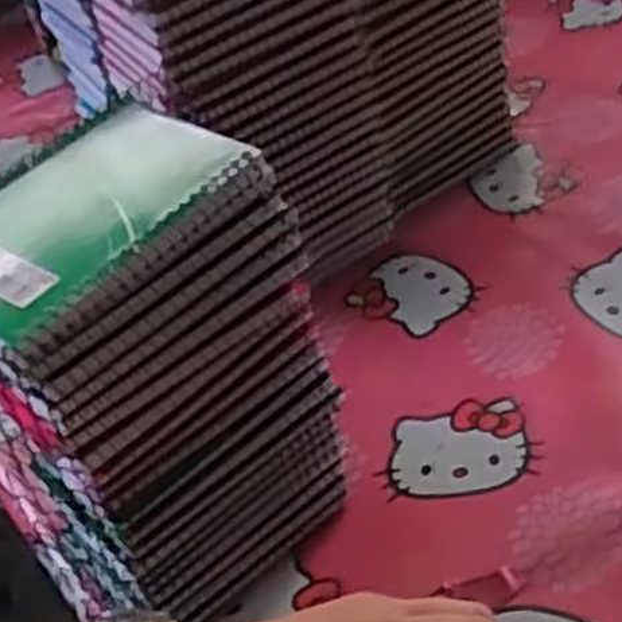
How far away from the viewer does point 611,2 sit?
93.8 cm

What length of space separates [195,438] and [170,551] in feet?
0.20

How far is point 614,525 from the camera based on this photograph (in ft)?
1.77

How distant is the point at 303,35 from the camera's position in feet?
1.98

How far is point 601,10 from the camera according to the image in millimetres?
932

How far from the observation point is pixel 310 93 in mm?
633

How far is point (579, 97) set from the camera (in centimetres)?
84.1

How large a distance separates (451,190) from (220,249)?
38.4 cm

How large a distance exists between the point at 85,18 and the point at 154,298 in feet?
0.98

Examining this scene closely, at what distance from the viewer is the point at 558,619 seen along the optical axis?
0.51m

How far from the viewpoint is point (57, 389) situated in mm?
409

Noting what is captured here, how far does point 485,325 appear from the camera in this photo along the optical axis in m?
0.67

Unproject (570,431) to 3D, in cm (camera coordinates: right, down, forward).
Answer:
(15.3, 7.1, 59.4)

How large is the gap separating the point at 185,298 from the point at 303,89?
0.781 feet

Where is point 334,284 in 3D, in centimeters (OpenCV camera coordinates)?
(1.8, -1.8, 72.3)

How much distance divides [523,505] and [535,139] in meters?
0.35

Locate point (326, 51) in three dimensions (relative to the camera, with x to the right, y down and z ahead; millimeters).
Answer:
(10, -157, 623)
